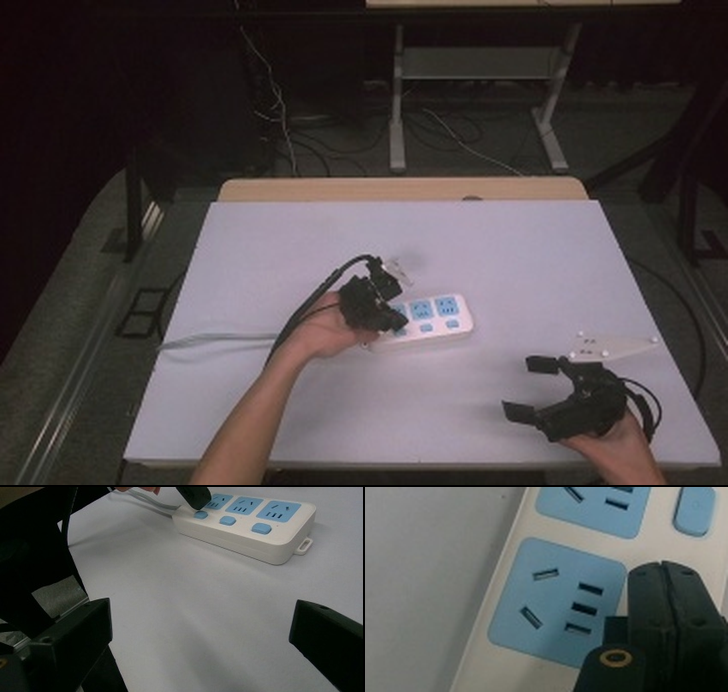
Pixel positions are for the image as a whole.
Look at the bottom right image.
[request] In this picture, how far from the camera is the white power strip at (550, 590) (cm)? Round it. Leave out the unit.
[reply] 12
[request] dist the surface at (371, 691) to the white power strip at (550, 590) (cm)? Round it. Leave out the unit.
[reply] 8
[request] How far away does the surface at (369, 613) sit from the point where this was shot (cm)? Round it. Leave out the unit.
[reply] 16
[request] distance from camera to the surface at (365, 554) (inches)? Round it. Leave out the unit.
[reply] 6
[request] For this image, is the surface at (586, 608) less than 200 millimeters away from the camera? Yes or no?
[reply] Yes
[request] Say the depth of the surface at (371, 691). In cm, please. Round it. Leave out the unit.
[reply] 15
